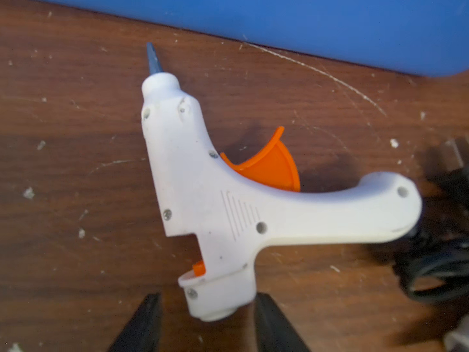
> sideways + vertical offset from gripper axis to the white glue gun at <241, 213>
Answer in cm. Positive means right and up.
1.4, 3.7
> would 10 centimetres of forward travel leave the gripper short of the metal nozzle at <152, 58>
No
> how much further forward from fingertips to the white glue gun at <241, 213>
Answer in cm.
0.5
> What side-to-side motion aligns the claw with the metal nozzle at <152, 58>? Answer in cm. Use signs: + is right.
-2.8
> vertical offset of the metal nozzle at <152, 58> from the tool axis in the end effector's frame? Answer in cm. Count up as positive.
8.6
